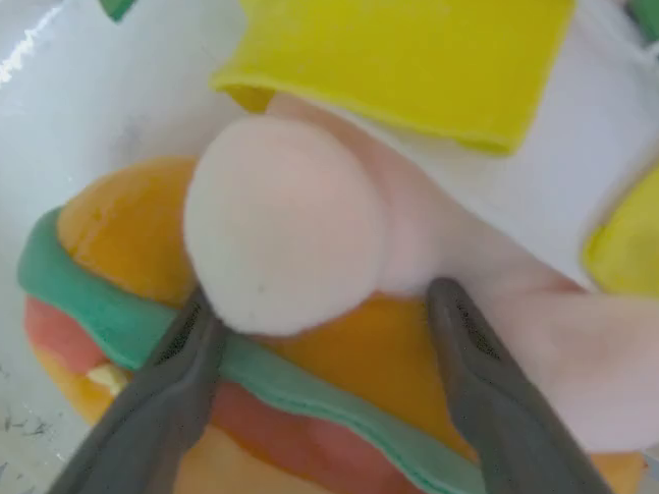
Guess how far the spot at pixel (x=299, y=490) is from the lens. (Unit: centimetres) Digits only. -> 9.6
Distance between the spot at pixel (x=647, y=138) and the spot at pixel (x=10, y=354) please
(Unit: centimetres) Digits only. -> 20.2
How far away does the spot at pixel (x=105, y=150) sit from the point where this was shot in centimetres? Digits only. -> 14.8
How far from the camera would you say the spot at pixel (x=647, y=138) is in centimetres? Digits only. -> 9.9
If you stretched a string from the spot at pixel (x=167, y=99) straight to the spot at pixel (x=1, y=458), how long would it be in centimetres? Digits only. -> 13.5
